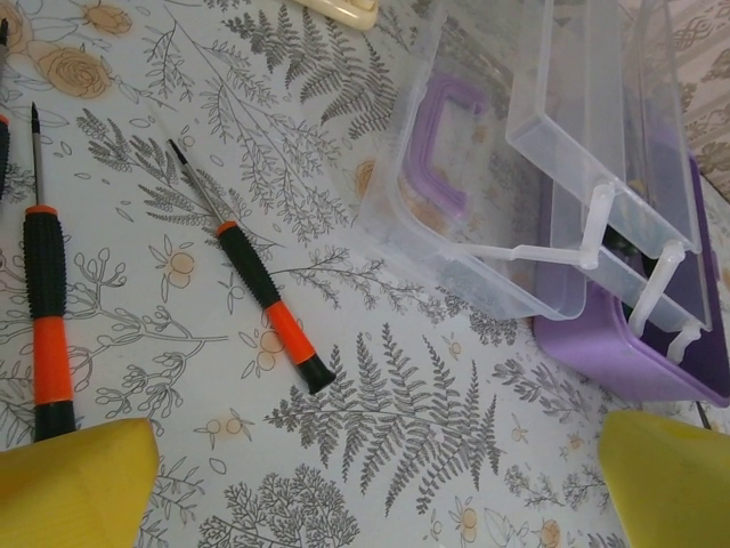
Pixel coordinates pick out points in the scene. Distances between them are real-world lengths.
Q: How far is pixel (233, 21) located from pixel (152, 403)? Tell me briefly.
A: I'd say 8.9 in.
Q: Estimate the camera's range to pixel (386, 365). Tell me briefly.
A: 10.1 in or so.
Q: From the camera, how far is pixel (233, 21)? Tell me briefly.
A: It's roughly 10.6 in from the lens.
